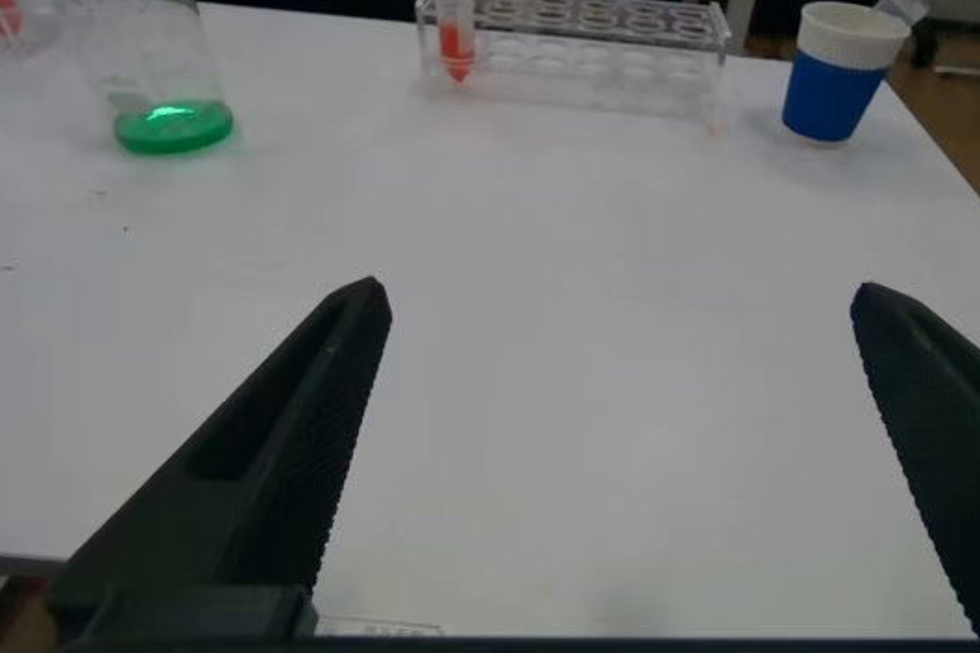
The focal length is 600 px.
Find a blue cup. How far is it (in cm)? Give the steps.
Pixel: (853, 36)
Endpoints: (794, 64), (881, 81)
Apparent span = sqrt((881 - 794)^2 + (81 - 64)^2) = 89 px
Actual span: about 6.5 cm
Distance from the camera = focal length * actual span / apparent span = 600 * 6.5 / 89 = 43.8 cm
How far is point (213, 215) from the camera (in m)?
0.358
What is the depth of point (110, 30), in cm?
35.6
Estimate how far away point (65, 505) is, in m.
0.223
